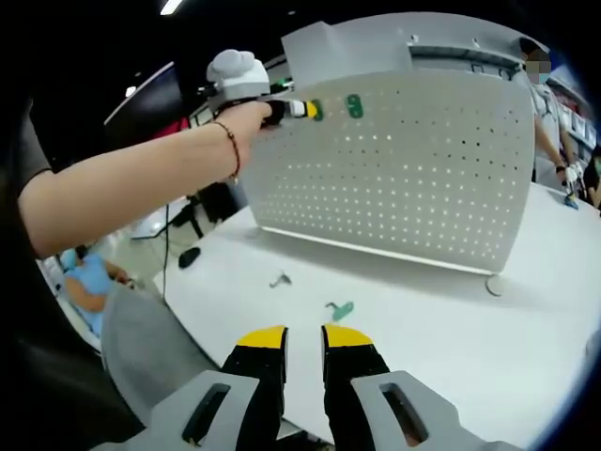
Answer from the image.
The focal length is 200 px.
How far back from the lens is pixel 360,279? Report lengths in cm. It's roughly 38.6 cm from the lens.
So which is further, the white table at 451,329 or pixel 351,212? Pixel 351,212, it's more distant.
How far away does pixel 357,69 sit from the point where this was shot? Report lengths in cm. Pixel 357,69 sits about 188.9 cm away.
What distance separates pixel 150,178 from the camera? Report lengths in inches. Around 4.7 in.
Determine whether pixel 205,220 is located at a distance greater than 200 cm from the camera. yep
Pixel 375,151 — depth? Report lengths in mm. Looks like 314 mm.
